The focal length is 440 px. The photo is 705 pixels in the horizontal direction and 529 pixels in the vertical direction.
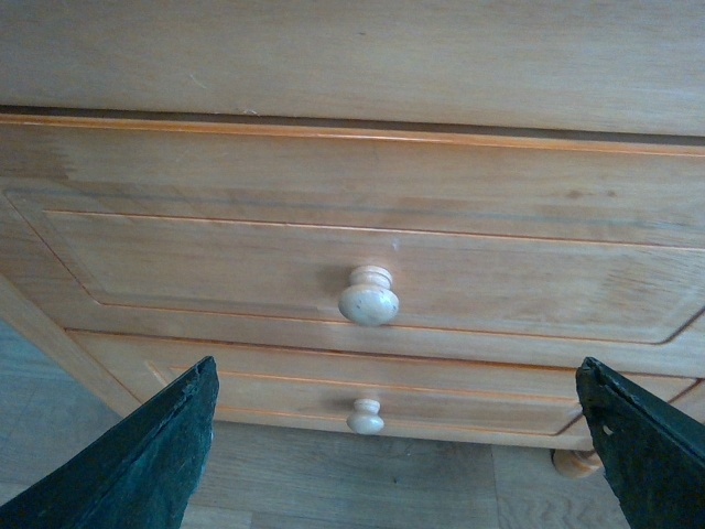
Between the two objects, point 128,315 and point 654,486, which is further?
point 128,315

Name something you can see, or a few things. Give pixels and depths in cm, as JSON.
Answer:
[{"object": "round knob", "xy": [368, 297], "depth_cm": 17.5}]

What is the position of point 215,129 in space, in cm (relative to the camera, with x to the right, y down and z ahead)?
(-4.3, -4.4, 13.7)

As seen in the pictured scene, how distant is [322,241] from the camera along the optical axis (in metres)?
0.174

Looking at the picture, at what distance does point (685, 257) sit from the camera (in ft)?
0.530

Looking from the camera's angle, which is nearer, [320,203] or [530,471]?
[320,203]

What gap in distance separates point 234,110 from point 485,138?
0.249ft

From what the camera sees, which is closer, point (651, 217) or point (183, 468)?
point (183, 468)

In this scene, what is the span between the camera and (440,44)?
110mm

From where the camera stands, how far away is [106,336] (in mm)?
262

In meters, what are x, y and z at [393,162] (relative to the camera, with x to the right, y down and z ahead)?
(0.013, -0.034, 0.140)

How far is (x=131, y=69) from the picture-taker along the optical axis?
0.405ft

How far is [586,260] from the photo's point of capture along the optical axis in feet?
0.552

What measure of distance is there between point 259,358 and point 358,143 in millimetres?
169

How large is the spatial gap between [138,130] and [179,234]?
49mm

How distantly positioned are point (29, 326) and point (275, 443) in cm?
27.8

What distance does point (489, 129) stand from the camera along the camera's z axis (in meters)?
0.129

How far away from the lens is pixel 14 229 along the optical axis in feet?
0.616
